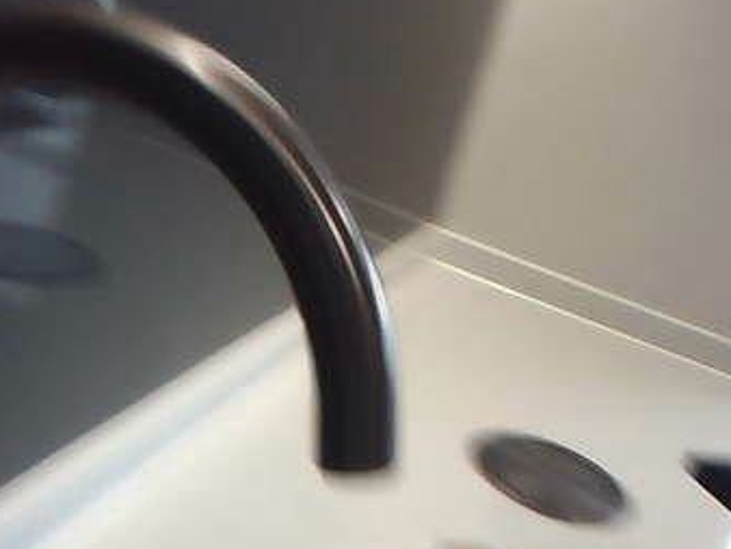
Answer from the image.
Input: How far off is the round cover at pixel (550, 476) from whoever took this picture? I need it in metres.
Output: 1.013
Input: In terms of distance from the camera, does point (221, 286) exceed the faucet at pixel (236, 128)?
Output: yep
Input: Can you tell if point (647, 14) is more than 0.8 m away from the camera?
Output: yep
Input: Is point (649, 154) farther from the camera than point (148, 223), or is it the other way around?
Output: point (649, 154)
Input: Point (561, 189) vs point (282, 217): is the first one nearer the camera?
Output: nope
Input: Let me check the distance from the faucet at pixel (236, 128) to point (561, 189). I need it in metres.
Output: 1.320
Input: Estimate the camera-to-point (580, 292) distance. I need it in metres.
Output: 1.566
